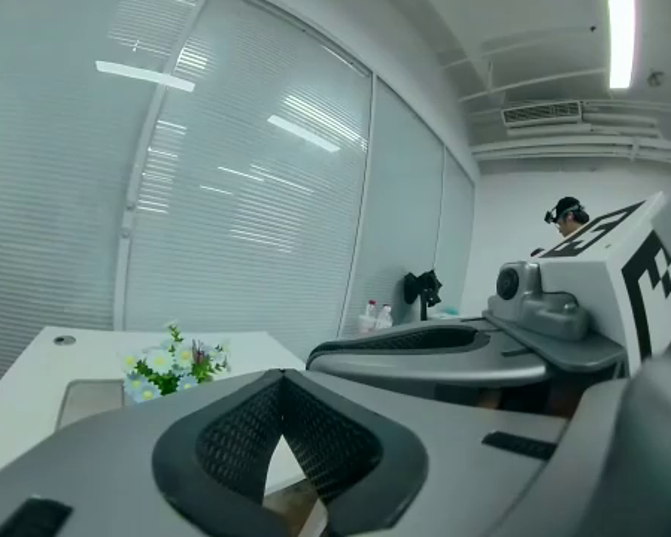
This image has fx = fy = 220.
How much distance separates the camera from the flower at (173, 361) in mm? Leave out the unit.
243
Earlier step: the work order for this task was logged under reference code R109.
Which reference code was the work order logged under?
R109
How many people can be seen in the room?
There is one person in view.
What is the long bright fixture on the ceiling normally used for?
Lighting the room
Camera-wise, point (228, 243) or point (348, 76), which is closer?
point (228, 243)
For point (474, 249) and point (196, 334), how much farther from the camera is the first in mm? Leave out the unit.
2138
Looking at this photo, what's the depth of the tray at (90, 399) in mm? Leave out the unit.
226
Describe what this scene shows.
A grey gripper with black padded fingers reaches toward a white table holding a bunch of pale flowers with green leaves. Behind it are glass panels with closed blinds, and a second similar gripper device is on the right. A person wearing something dark on their head is in the background under a ceiling light.
